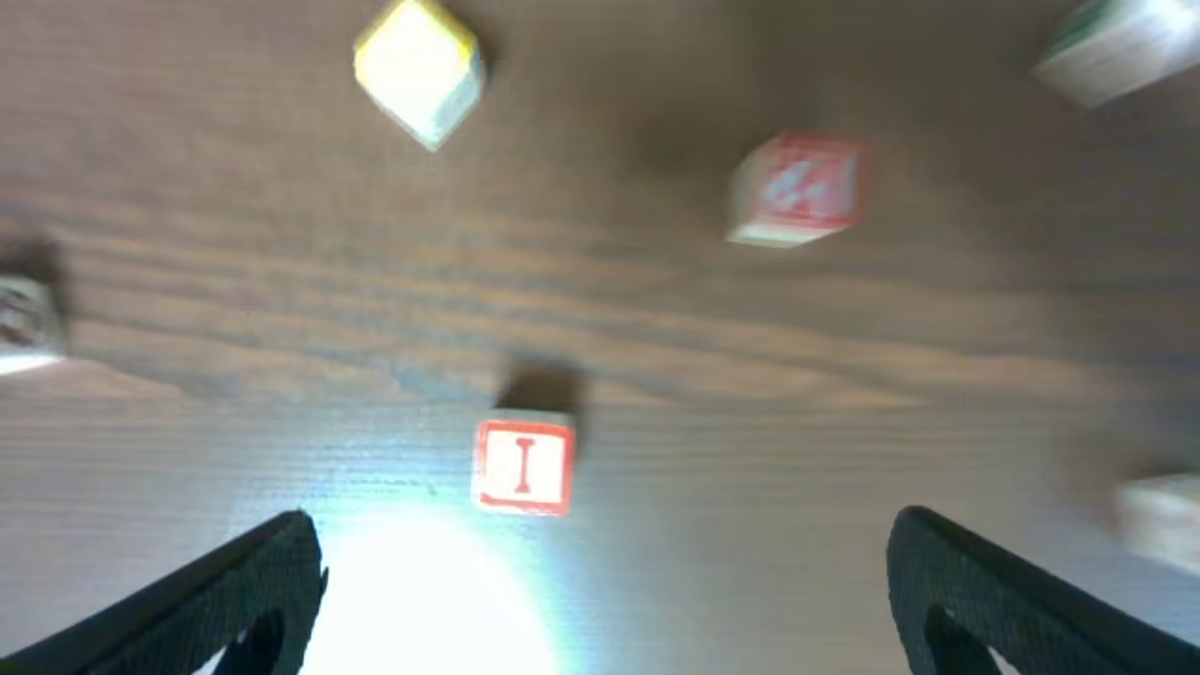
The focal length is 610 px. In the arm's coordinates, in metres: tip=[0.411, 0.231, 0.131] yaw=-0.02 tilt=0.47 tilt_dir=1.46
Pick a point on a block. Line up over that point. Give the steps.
Block: at (527, 437)
Where the gripper would land: (579, 437)
Offset right in the picture: about -0.017 m
Offset up in the picture: about 0.004 m
Picture right, in the arm's axes = (cos(yaw), sin(yaw)) = (cos(-0.02), sin(-0.02)) = (1.000, -0.020)
Picture up, in the arm's axes = (-sin(yaw), cos(yaw)) = (0.020, 1.000)
Move = offset right * picture right + offset up * picture up = -0.017 * (1.000, -0.020) + 0.004 * (0.020, 1.000) = (-0.017, 0.004) m
Goal = tip + move = (0.411, 0.231) + (-0.017, 0.004) = (0.394, 0.235) m
Distance to move = sqrt((-0.017)^2 + 0.004^2) = 0.017 m
Lined up before the move (within 0.02 m)? 0.017 < 0.02, so yes
